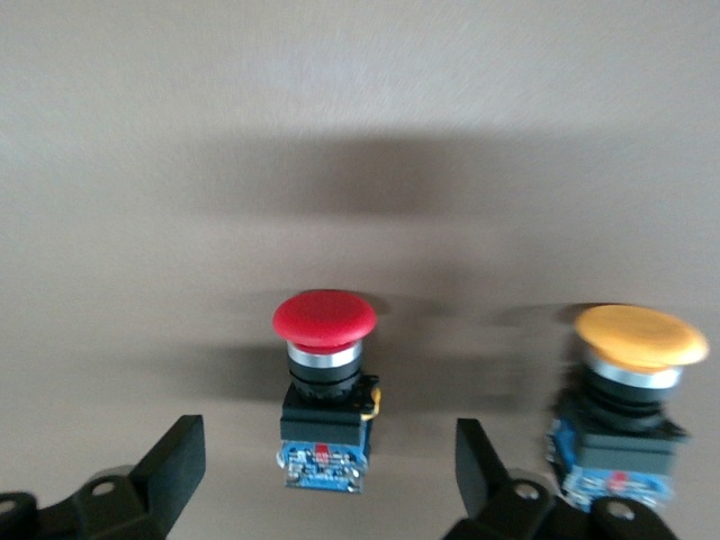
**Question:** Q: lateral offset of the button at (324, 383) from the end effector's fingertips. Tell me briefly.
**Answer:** Approximately 0.4 cm left.

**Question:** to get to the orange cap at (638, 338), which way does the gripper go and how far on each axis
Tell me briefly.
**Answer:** The move is 10.8 cm right, 3.8 cm up and 0.9 cm back.

